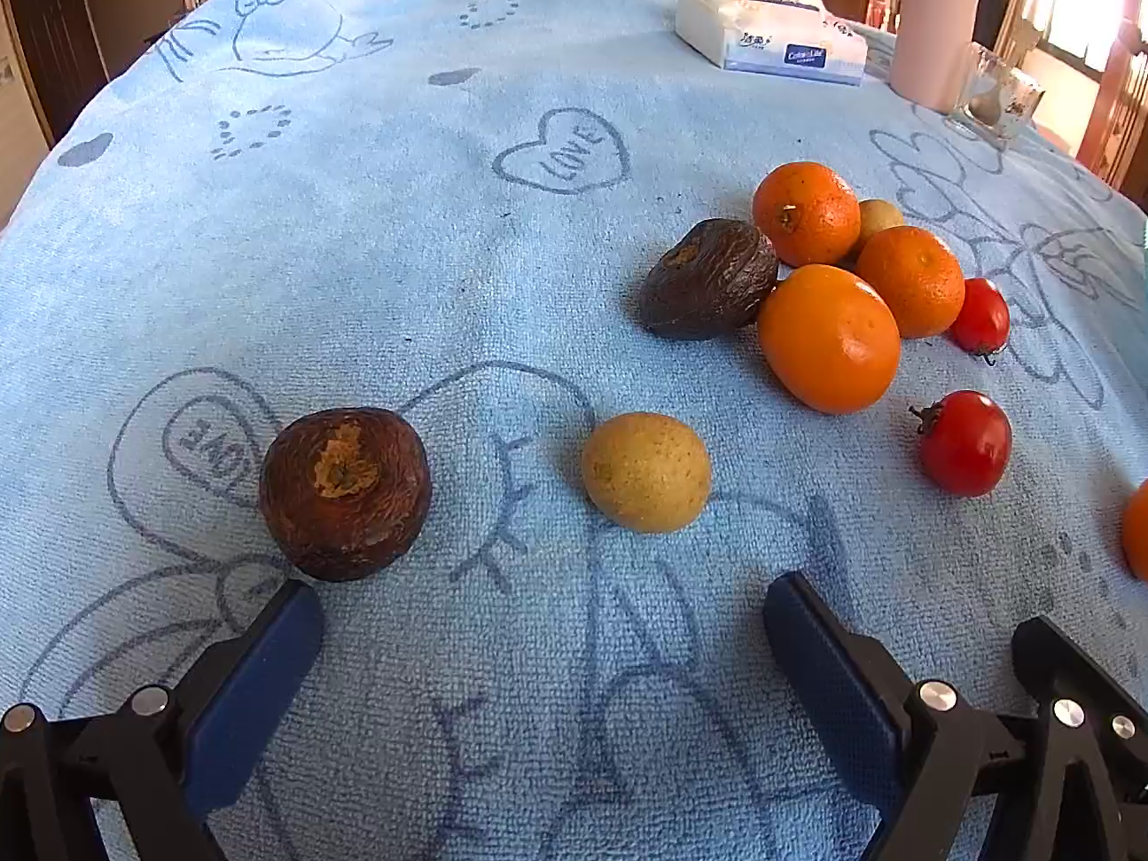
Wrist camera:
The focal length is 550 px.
- With y measured upward from the image's bottom edge, which of the brown wrinkled fruit at <346, 493> or the dark fruit at <709, 278> comes first when sorting by y ascending?
- the brown wrinkled fruit
- If you rotated the image a full 360 degrees, which side of the brown wrinkled fruit at <346, 493> would the dark fruit at <709, 278> be on, right or left?
- right
- If this photo were printed on thin paper, held up to a light and viewed from the back, on which side would the brown wrinkled fruit at <346, 493> be: right or left?
- right
- If you cropped rows off the bottom of the photo one at a time, which of the dark fruit at <709, 278> or the yellow fruit at <647, 471> would disappear first?
- the yellow fruit
